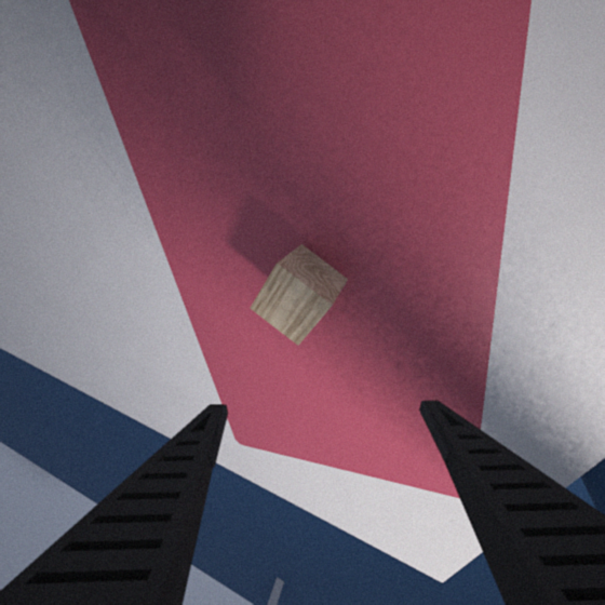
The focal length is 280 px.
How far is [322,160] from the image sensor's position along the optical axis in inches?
8.13

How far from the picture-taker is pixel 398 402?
0.917ft

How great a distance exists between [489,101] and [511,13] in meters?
0.04

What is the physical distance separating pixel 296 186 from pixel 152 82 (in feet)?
0.47

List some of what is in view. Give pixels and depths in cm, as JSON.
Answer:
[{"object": "cube", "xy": [298, 293], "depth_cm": 20.6}]

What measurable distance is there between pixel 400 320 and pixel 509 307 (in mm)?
76

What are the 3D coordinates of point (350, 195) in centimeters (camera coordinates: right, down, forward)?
(3.6, -8.0, 21.0)

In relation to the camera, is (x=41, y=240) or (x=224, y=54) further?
(x=41, y=240)

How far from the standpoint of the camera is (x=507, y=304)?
0.20m

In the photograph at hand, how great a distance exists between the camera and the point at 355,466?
1.135ft

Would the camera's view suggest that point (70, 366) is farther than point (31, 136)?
Yes

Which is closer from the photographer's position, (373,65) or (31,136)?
(373,65)

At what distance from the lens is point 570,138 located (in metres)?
0.16

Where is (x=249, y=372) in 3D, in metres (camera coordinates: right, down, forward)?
(-0.064, 0.084, 0.340)

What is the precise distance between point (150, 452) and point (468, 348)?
2.81m

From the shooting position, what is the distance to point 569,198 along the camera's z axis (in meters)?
0.17

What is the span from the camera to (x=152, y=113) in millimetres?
238

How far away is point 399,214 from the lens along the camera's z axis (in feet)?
0.67
